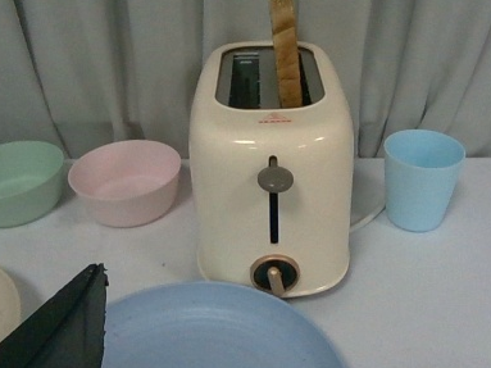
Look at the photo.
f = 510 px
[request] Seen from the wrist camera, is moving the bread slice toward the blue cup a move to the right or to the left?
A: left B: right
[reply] B
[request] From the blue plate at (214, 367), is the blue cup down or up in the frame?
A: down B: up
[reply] B
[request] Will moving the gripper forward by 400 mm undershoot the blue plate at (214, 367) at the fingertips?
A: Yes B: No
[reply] B
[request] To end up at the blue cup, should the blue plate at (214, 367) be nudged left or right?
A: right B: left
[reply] A
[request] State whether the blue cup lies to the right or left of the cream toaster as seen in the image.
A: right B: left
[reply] A
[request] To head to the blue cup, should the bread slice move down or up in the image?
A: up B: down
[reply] B
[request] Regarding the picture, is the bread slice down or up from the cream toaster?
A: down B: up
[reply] B
